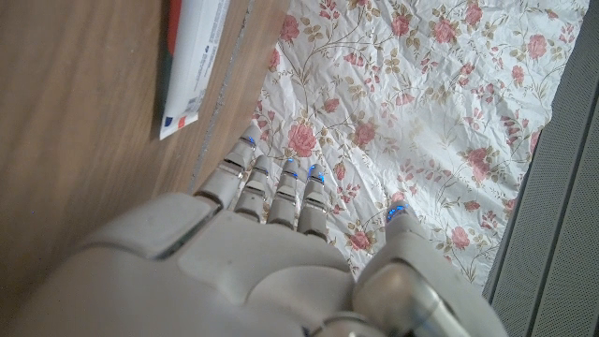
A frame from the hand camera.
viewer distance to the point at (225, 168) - 11.1 centimetres
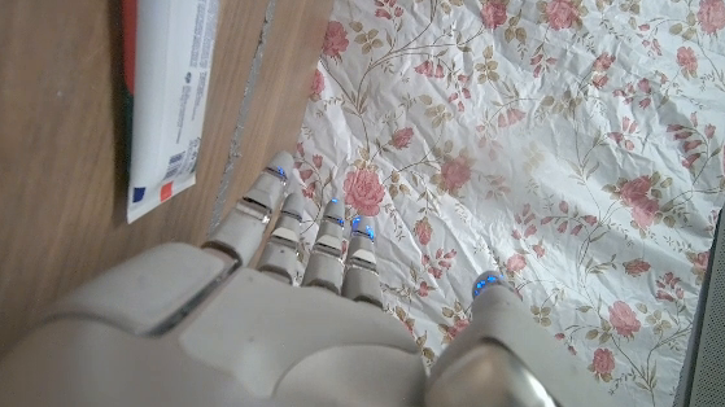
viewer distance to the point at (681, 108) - 55.8 centimetres
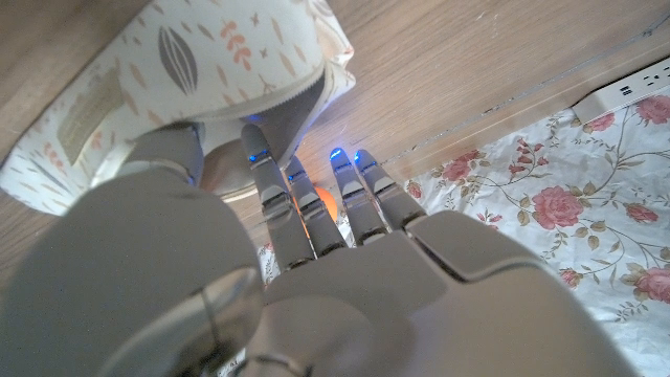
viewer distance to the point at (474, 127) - 39.5 centimetres
